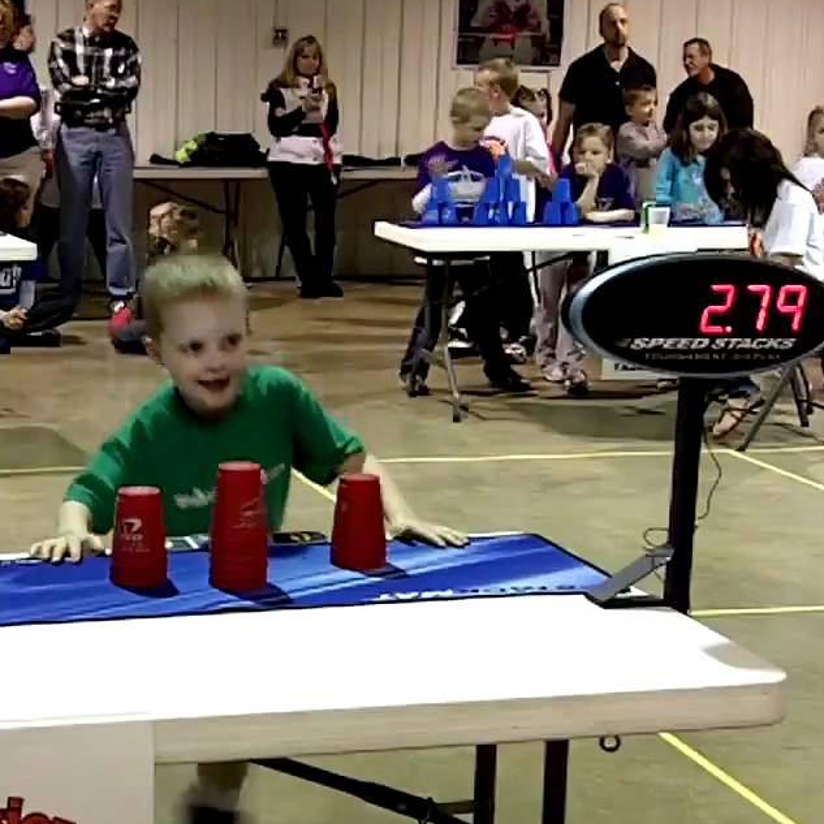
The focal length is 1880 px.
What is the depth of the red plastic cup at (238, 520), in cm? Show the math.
Edge pixels: (241, 461), (237, 594)
Physical size: about 18.0 cm
Size in the image = sqrt((241 - 237)^2 + (594 - 461)^2) = 133 px
Distance = focal length * physical size / size in the image = 1880 * 18.0 / 133 = 254.4 cm
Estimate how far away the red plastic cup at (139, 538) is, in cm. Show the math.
Edge pixels: (139, 486), (139, 591)
Physical size: about 14.3 cm
Size in the image = 591 - 486 = 105 px
Distance = focal length * physical size / size in the image = 1880 * 14.3 / 105 = 256.0 cm
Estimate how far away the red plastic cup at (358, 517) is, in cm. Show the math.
Edge pixels: (359, 473), (358, 571)
Physical size: about 14.1 cm
Size in the image = sqrt((359 - 358)^2 + (571 - 473)^2) = 98 px
Distance = focal length * physical size / size in the image = 1880 * 14.1 / 98 = 270.5 cm
